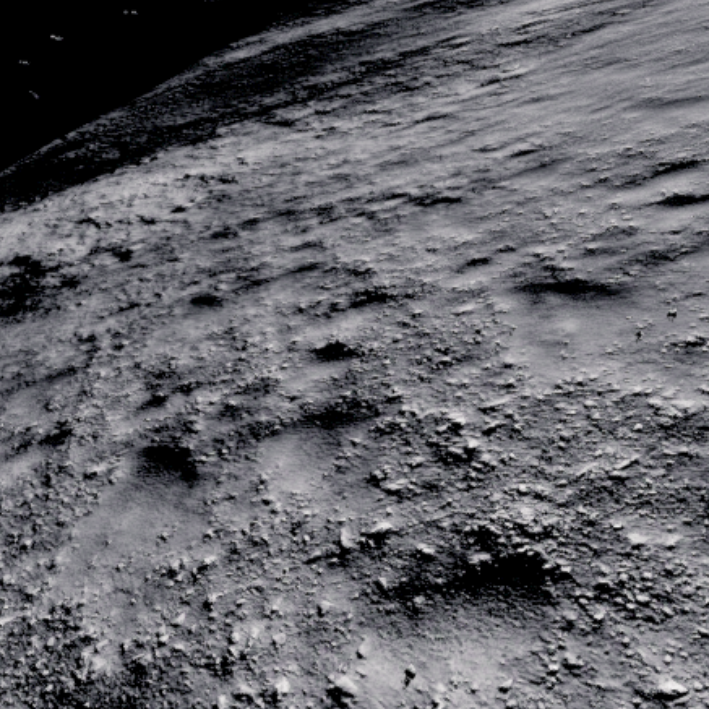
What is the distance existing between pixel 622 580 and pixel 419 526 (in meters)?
1.21

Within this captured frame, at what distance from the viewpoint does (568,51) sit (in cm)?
1616

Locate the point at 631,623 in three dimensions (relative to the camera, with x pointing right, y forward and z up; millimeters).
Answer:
(1295, 2260, -1253)

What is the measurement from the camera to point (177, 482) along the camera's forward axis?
15.5 ft

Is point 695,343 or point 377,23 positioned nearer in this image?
point 695,343

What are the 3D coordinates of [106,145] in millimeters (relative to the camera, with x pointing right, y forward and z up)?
(-15887, 35892, 13518)

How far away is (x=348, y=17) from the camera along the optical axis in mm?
46218

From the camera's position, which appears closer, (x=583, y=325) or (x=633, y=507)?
(x=633, y=507)

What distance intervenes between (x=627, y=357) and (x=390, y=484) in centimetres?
201

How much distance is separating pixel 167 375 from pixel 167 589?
11.7 ft

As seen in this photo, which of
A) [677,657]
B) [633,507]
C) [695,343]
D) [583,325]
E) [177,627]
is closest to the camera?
[677,657]

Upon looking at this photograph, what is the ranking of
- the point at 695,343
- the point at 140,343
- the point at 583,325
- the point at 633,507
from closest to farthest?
the point at 633,507 < the point at 695,343 < the point at 583,325 < the point at 140,343

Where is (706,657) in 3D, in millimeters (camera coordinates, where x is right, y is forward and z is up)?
(1500, 2032, -1290)

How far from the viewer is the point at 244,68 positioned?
4030cm

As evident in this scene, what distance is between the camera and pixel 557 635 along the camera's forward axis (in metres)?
2.36

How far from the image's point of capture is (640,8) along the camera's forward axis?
1773cm

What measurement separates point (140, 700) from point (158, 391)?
13.0ft

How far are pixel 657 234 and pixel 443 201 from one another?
3.94m

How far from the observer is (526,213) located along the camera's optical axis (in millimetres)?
6744

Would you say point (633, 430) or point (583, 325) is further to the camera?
point (583, 325)

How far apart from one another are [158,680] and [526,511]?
2398 millimetres

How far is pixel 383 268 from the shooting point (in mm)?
7034

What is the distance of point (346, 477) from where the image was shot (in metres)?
3.89
